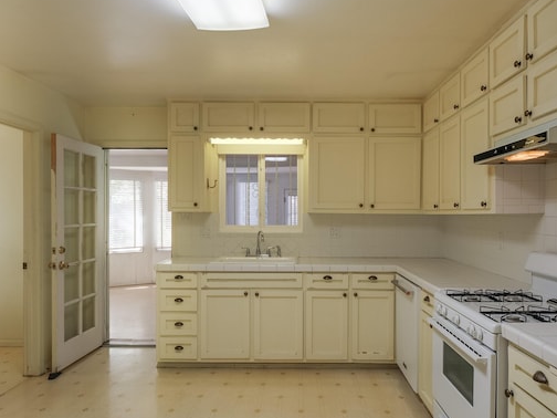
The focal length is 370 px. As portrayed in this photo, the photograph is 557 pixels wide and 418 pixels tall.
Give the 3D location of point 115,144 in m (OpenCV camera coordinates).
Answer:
(-1.69, -0.67, 3.99)

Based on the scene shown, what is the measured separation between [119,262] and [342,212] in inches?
202

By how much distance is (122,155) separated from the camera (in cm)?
674

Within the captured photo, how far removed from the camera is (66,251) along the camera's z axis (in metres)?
3.47

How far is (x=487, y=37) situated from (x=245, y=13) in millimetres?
1481

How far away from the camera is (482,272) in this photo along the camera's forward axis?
276 centimetres

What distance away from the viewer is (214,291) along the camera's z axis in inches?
129

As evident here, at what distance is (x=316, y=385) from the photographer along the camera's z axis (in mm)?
2965

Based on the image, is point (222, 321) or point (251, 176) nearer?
point (222, 321)

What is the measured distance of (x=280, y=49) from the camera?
251cm

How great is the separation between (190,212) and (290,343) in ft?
5.44

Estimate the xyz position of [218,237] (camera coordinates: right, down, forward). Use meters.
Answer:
(-0.62, 0.30, 3.90)

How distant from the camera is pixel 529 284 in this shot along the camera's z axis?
2.25 metres

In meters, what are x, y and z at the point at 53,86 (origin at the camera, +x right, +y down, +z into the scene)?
(-1.97, -1.07, 3.42)

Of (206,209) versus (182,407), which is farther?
(206,209)

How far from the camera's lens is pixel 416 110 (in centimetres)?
349

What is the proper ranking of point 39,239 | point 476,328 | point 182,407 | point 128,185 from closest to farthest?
point 476,328, point 182,407, point 39,239, point 128,185

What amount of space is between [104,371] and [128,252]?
4090 millimetres

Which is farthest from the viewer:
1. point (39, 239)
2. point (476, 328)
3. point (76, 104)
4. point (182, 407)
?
point (76, 104)

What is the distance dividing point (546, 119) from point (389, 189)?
6.12ft

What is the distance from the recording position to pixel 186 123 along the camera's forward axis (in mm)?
3607

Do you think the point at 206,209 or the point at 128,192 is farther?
the point at 128,192

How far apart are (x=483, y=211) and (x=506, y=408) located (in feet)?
3.91
